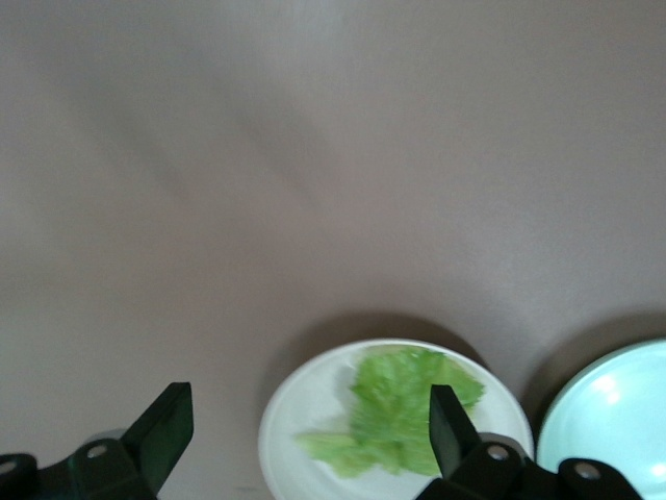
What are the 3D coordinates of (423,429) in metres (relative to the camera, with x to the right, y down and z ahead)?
(0.074, 0.149, 0.343)

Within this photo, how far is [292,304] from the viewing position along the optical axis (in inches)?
13.34

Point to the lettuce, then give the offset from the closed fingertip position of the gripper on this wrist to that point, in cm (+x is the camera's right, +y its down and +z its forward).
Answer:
[401,422], offset (6.5, 8.1, 17.8)

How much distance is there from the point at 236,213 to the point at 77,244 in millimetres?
145

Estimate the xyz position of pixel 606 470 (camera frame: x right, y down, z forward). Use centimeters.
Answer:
(6.4, 5.1, 9.4)

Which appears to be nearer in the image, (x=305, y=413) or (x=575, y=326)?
(x=575, y=326)

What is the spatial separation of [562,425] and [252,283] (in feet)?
0.926

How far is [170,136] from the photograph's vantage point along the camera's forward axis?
30.9 centimetres

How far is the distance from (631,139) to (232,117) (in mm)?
286

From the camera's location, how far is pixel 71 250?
34.4 centimetres

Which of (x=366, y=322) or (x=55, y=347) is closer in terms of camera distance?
(x=366, y=322)

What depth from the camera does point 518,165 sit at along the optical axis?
11.51 inches

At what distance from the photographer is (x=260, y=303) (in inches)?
13.44

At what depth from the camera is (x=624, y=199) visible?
292 mm

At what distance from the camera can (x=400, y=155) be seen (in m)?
0.298

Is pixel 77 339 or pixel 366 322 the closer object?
pixel 366 322

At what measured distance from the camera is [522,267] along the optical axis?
0.313m
